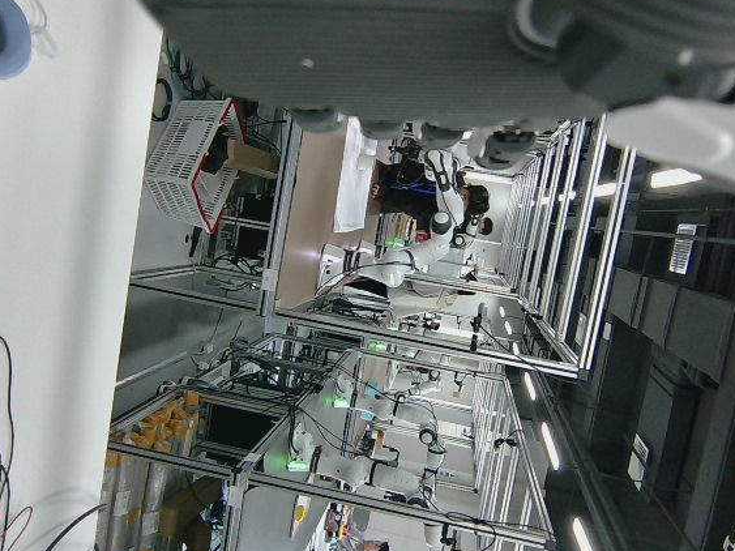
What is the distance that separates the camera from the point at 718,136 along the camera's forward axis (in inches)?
3.87

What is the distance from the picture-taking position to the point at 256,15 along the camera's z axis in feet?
0.31

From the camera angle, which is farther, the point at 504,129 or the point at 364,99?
the point at 504,129

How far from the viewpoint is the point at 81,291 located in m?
1.00

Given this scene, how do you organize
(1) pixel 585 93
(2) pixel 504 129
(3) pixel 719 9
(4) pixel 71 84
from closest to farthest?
1. (3) pixel 719 9
2. (1) pixel 585 93
3. (2) pixel 504 129
4. (4) pixel 71 84

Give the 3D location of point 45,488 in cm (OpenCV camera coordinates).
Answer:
(-52.8, 35.0, 100.7)

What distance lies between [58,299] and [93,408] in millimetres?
212

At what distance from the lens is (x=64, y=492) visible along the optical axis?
1.04 meters

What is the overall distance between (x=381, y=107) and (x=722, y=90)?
0.184 ft

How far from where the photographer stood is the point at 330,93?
111mm

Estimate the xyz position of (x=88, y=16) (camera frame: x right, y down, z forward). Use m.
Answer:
(-0.422, -0.392, 0.921)

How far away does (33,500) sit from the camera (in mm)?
994

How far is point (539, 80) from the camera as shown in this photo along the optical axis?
0.324 ft

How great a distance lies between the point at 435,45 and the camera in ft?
0.31

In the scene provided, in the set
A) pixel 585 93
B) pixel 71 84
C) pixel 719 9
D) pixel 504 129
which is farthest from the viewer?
pixel 71 84

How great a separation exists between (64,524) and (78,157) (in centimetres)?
62.0

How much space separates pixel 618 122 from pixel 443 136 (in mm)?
93

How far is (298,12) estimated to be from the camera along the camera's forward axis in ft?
0.30

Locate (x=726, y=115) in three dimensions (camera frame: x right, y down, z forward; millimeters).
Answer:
(58, -26, 95)

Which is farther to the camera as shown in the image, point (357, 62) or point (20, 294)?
point (20, 294)

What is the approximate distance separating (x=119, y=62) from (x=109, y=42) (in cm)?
3.3

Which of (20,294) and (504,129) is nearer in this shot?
(504,129)

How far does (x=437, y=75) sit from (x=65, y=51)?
970mm
